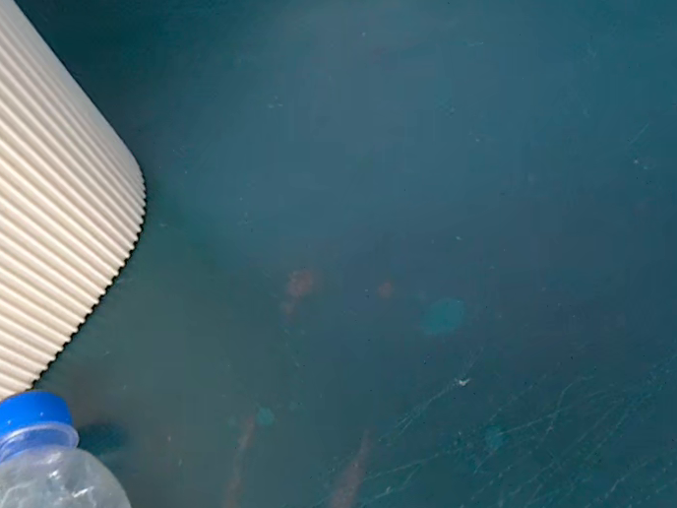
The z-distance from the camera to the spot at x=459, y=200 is 0.302 m.
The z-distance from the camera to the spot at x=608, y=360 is 0.249 m.
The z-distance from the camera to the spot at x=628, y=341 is 0.250 m.
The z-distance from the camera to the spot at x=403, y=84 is 0.341 m.
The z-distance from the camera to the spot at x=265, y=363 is 0.293 m.
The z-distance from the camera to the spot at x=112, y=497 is 0.264 m.
